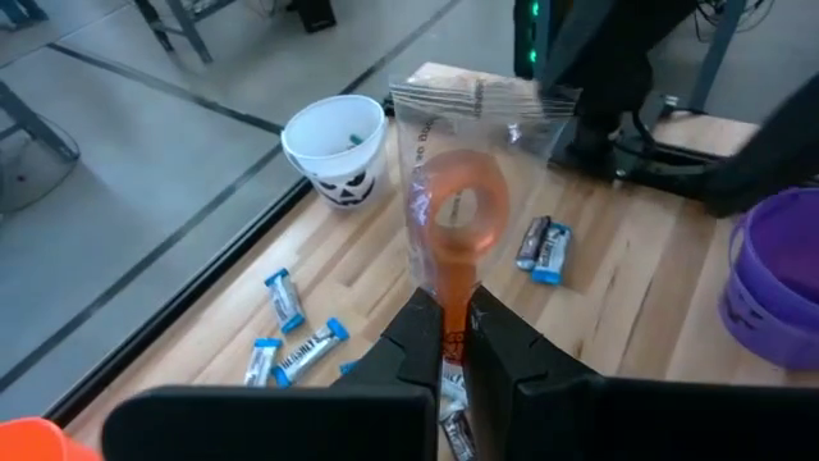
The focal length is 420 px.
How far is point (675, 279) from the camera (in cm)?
47.2
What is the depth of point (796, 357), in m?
0.375
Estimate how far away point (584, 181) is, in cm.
59.3
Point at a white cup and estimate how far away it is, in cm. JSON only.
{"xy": [342, 121], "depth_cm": 63.8}
